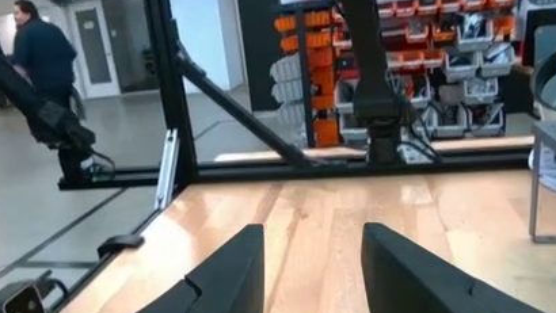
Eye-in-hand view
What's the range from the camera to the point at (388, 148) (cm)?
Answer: Looks like 74.1 centimetres.
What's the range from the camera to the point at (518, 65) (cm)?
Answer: Looks like 212.6 centimetres.
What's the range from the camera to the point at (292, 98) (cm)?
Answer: Looks like 287.1 centimetres.
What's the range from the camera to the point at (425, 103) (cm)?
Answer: Looks like 230.3 centimetres.
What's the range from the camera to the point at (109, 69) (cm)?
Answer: Looks like 462.3 centimetres.
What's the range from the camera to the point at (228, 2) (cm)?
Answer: Looks like 468.6 centimetres.
